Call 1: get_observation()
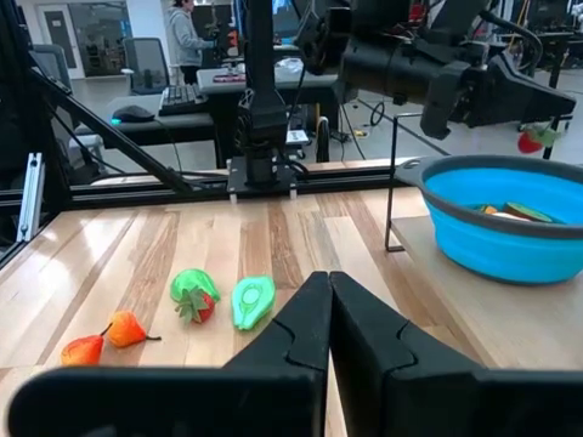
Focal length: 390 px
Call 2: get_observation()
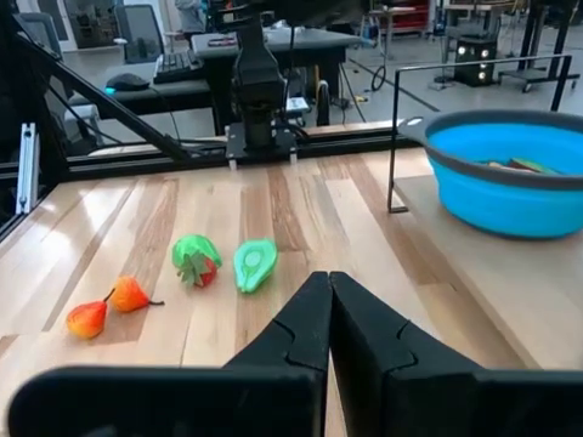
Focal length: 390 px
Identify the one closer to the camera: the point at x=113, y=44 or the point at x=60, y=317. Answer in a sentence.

Comparing the point at x=113, y=44 with the point at x=60, y=317, the nearer to the camera is the point at x=60, y=317.

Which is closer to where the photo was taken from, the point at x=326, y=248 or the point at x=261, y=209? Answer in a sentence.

Looking at the point at x=326, y=248 and the point at x=261, y=209, the camera sits closer to the point at x=326, y=248.

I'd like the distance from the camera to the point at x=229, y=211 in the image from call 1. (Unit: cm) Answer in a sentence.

Relative to the camera, the point at x=229, y=211 in the image from call 1 sits at a depth of 67.5 centimetres.

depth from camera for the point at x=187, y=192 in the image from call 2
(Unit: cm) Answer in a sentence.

The point at x=187, y=192 in the image from call 2 appears at a camera distance of 62.9 centimetres.

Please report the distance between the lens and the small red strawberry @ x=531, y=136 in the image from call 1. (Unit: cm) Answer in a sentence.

The range from the camera to the small red strawberry @ x=531, y=136 in the image from call 1 is 38.1 centimetres.

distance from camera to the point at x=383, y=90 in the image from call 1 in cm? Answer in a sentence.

The estimated depth of the point at x=383, y=90 in the image from call 1 from the camera is 39.0 centimetres.

